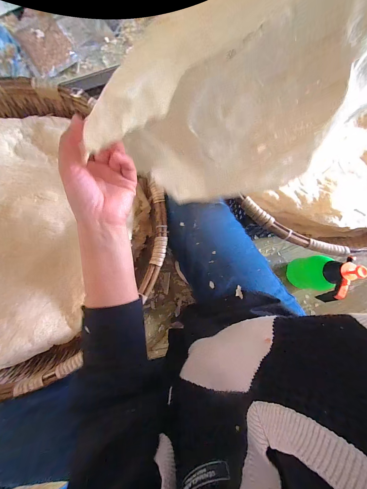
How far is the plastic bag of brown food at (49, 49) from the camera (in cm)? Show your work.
Endpoints: (26, 17), (61, 72)
Actual size ≈ 16.6 cm
Size in pixels = √((61 − 26)² + (72 − 17)²) = 65 px
Focal length ≈ 220 px
Distance = focal length × actual size ÷ size in pixels = 220 × 16.6 ÷ 65 = 56.2 cm
